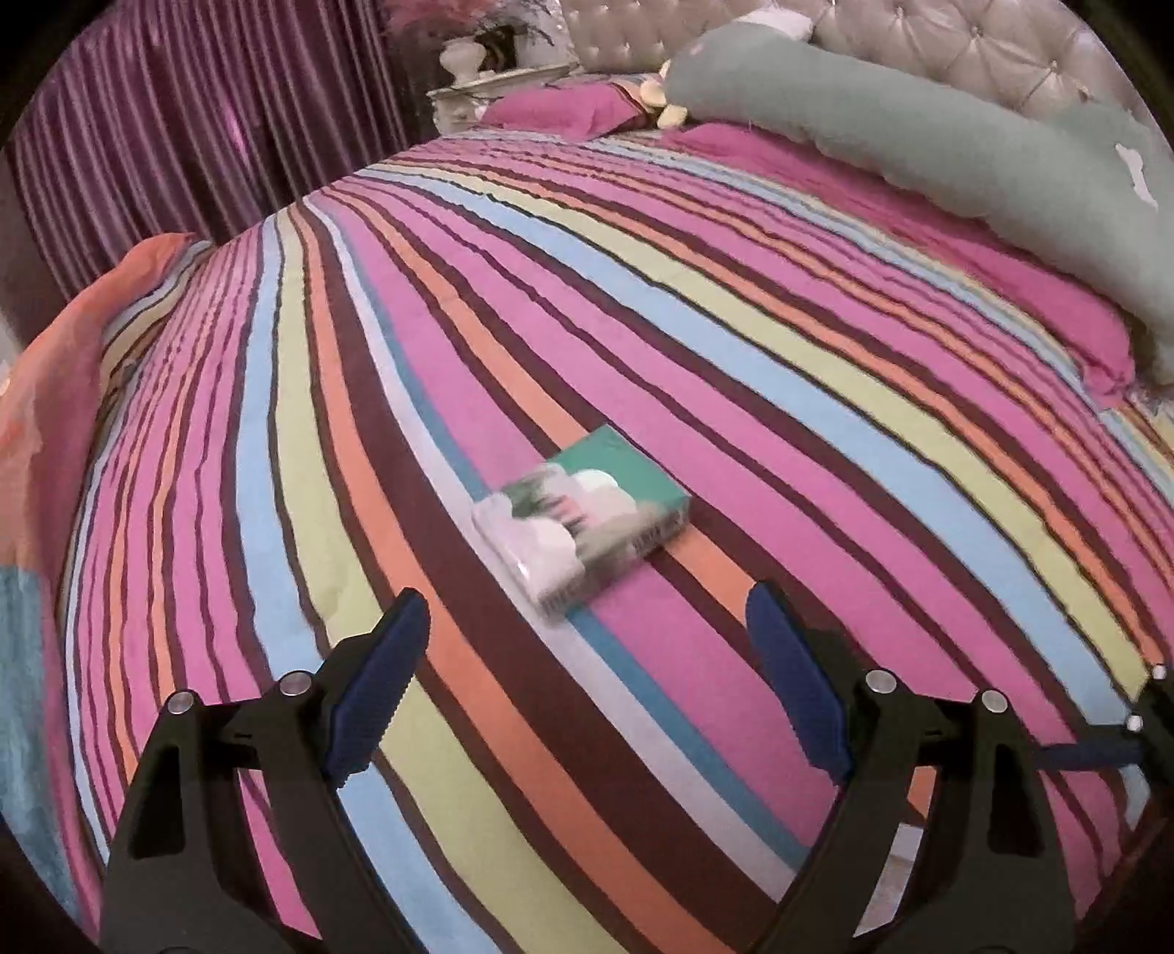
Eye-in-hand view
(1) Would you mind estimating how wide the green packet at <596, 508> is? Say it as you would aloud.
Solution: Three inches.
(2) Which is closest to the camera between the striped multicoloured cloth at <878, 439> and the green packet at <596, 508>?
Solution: The green packet.
